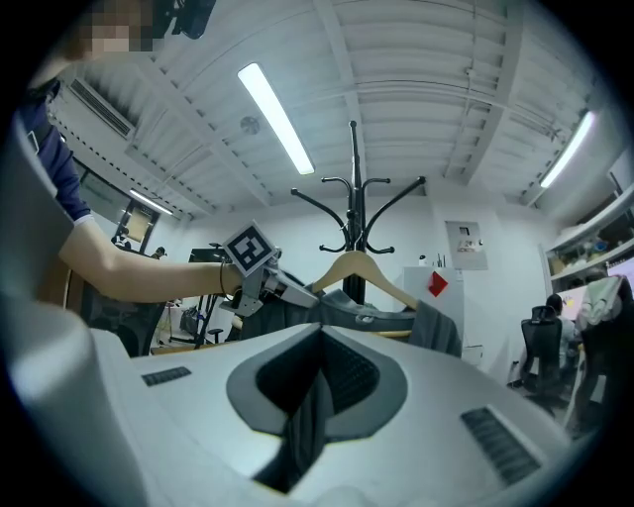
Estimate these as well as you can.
In terms of distance to the camera, which is greater: pixel (319,147) or pixel (333,222)? Reply in plain English.

Between pixel (333,222) and pixel (319,147), the one that lies farther from the camera is pixel (333,222).

What distance is pixel (327,152) from the camera at? No need to be exact. Reply in plain English.

Along the camera's viewing axis, pixel (327,152) is 5 feet out.

is the camera less than 10 feet away from pixel (346,200)

Yes

What depth does the camera see pixel (200,172) at? No need to be exact. Reply in plain English.

Pixel (200,172) is at a depth of 6 feet.

Camera distance of pixel (333,169)? No need to be exact. Reply in plain English.

In camera coordinates, pixel (333,169) has a depth of 6 feet.

